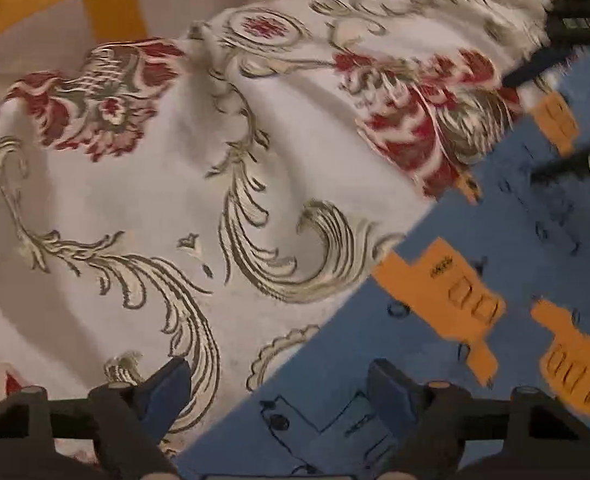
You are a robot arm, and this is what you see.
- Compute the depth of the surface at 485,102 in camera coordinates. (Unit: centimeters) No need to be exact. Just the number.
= 25
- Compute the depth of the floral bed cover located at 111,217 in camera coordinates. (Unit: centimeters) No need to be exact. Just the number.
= 21
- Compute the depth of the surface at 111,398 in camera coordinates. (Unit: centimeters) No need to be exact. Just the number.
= 8
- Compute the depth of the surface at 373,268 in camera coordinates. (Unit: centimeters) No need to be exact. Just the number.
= 19
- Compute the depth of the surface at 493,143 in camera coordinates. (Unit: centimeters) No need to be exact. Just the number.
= 24
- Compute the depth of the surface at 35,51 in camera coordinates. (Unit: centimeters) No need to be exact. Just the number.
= 26
